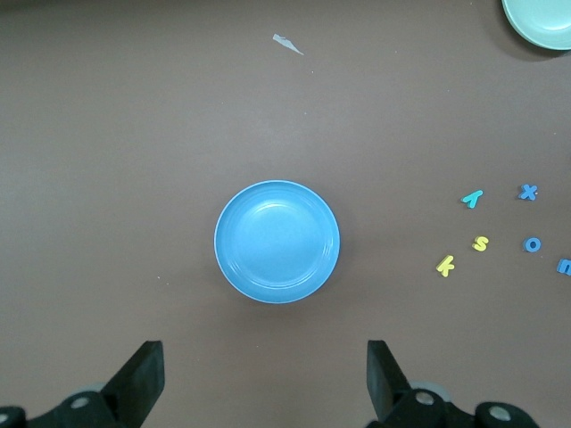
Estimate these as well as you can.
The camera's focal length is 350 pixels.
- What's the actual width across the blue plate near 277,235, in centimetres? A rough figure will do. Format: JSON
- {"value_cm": 20}
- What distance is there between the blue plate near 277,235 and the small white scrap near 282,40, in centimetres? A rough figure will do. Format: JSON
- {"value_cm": 31}
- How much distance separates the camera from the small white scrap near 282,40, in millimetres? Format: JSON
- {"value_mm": 537}
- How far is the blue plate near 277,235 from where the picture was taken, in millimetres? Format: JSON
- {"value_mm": 561}
